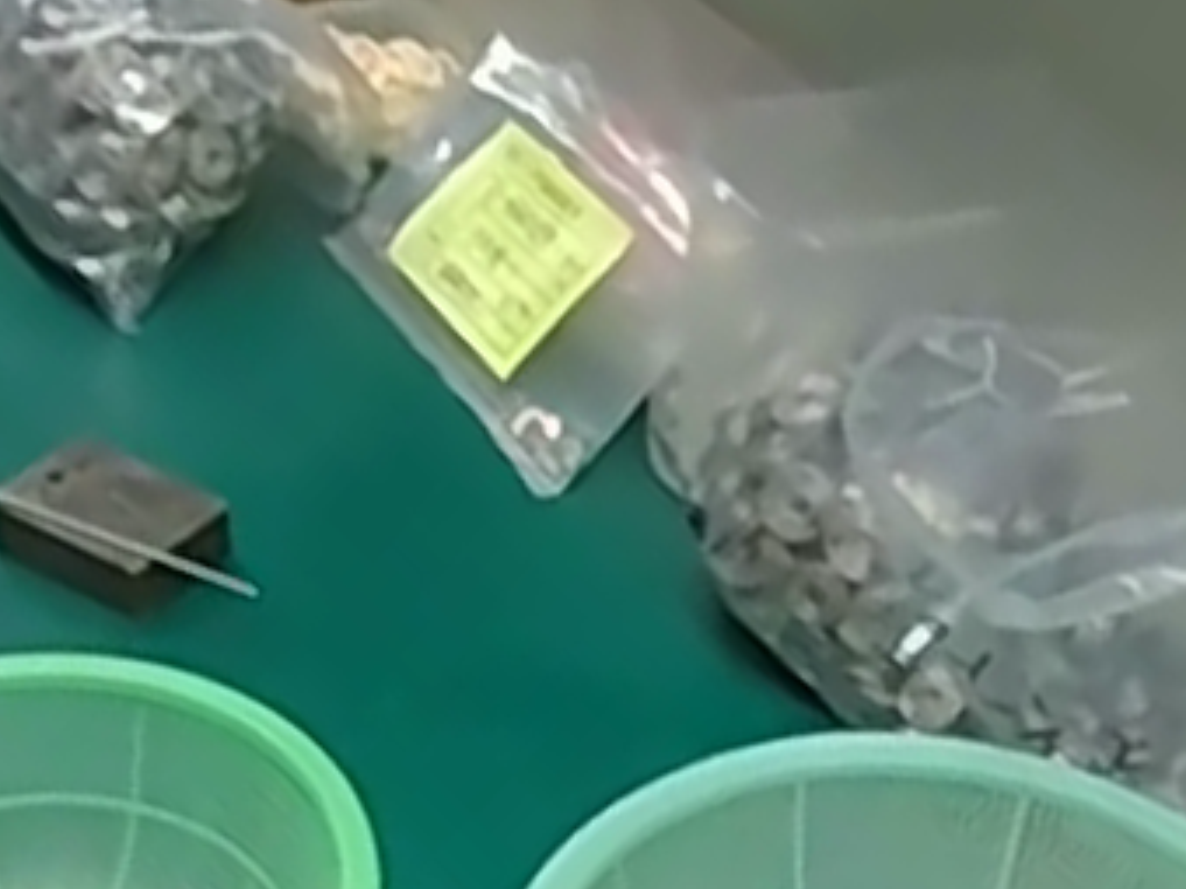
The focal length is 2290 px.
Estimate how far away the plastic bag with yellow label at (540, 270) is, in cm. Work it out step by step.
Edges: (733, 190), (511, 468)
True size ~ 12.4 cm
Apparent size = sqrt((733 - 511)**2 + (468 - 190)**2) = 356 px
Distance = focal length * true size / apparent size = 2290 * 12.4 / 356 = 79.8 cm
